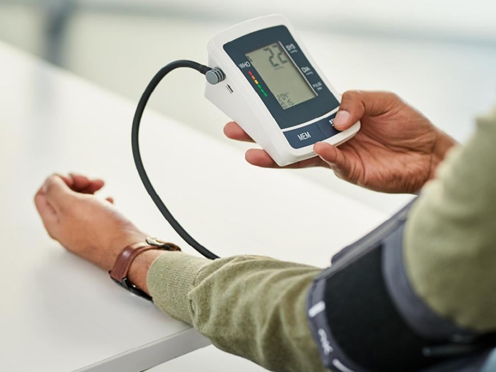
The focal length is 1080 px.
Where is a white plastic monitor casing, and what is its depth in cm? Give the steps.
Position in the image: (252, 102)
Edges: (218, 34), (304, 159)
Apparent size = √((304 − 218)² + (159 − 34)²) = 152 px
Actual size ≈ 14.2 cm
Distance from the camera = focal length × actual size ÷ apparent size = 1080 × 14.2 ÷ 152 = 100.9 cm
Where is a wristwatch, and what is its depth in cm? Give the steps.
Position in the image: (129, 258)
Edges: (117, 283), (157, 239)
Apparent size = √((157 − 117)² + (283 − 239)²) = 59 px
Actual size ≈ 5.5 cm
Distance from the camera = focal length × actual size ÷ apparent size = 1080 × 5.5 ÷ 59 = 100.7 cm
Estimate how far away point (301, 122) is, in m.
1.024
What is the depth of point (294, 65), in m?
1.056
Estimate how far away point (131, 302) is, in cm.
97.2
